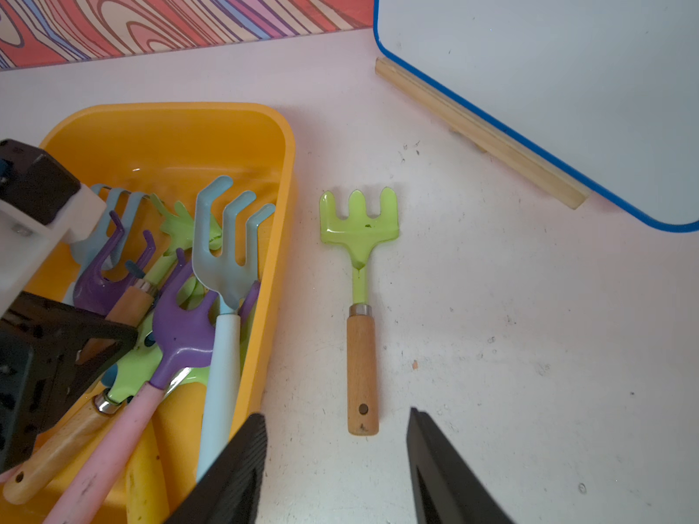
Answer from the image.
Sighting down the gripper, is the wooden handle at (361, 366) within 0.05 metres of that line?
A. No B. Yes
A

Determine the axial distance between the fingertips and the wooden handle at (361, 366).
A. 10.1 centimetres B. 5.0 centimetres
A

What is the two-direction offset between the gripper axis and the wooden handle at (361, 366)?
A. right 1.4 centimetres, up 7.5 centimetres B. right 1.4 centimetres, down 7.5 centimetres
B

